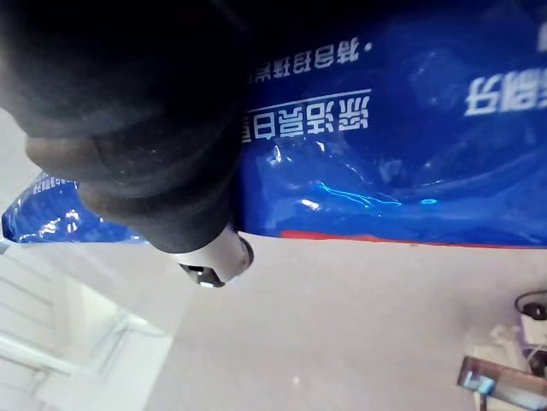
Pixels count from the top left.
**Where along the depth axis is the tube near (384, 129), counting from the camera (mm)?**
Roughly 56 mm.

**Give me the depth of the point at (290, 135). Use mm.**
It's 63 mm away.

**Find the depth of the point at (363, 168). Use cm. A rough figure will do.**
The point at (363, 168) sits about 6 cm away.

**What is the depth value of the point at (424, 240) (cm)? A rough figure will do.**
The depth is 7 cm.

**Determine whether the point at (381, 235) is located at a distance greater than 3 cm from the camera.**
Yep

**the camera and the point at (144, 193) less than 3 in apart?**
Yep

